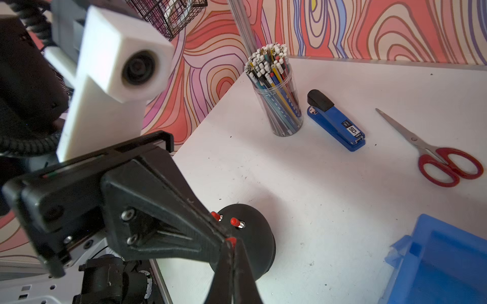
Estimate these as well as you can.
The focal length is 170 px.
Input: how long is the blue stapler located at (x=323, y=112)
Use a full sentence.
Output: Along its longest axis, the blue stapler located at (x=323, y=112) measures 6 inches.
